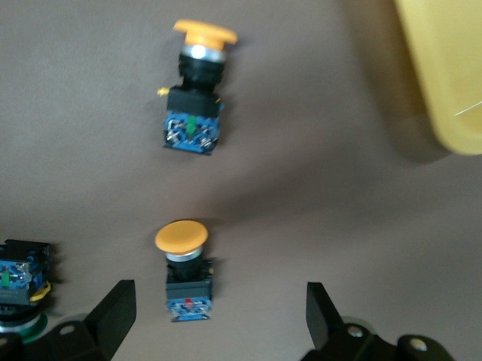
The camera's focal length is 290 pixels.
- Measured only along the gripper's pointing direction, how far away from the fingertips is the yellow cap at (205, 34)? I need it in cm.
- 2.1 cm
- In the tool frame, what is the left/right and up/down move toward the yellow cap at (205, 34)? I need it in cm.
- 1.1 cm left and 14.4 cm up
